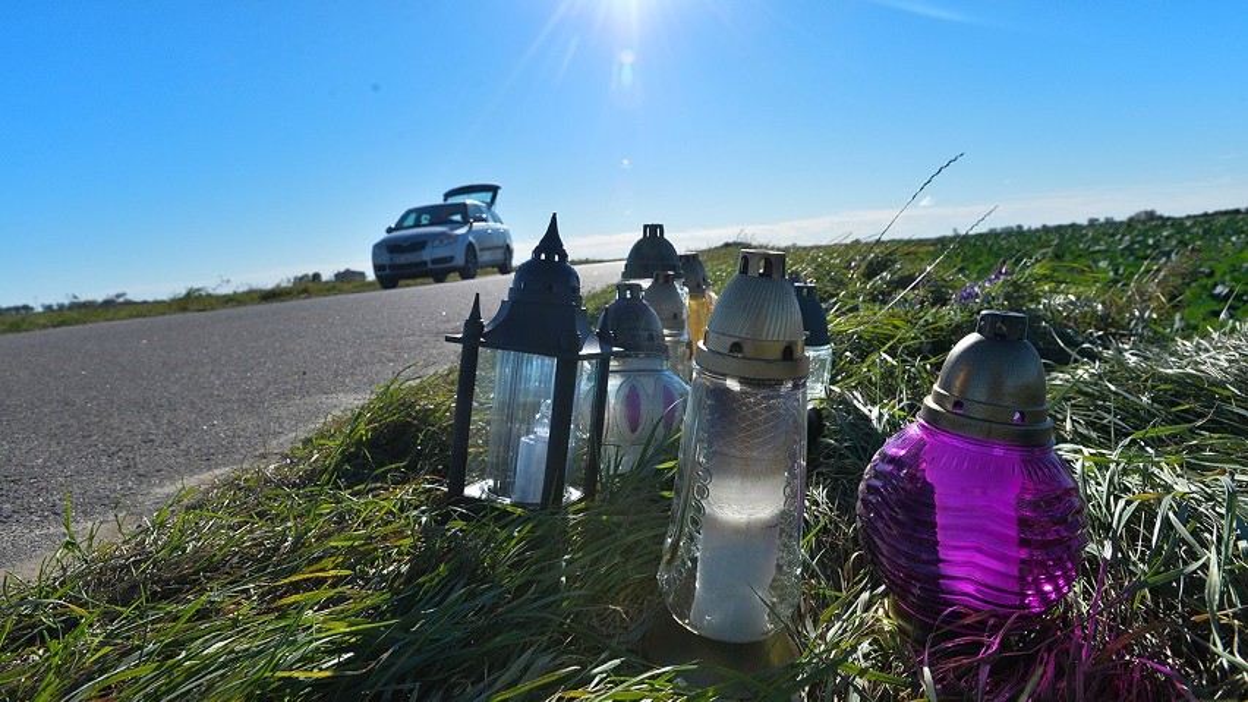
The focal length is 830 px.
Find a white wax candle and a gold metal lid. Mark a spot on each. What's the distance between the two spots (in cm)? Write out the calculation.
White wax candle: pixel (734, 576), depth ≈ 60.8 cm
Gold metal lid: pixel (992, 386), depth ≈ 56.7 cm
Difference in the image plane ≈ 22.0 cm
Depth difference = 60.8 - 56.7 = 4.1 cm
Distance = sqrt(difference in the image plane^2 + depth difference^2) = sqrt(22.0^2 + 4.1^2) = 22.4 cm
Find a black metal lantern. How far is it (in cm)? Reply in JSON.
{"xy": [529, 392], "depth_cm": 82.9}
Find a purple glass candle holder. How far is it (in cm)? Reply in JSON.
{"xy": [977, 490], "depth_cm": 58.6}
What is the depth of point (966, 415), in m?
0.575
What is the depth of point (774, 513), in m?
0.600
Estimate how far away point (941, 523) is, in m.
0.604
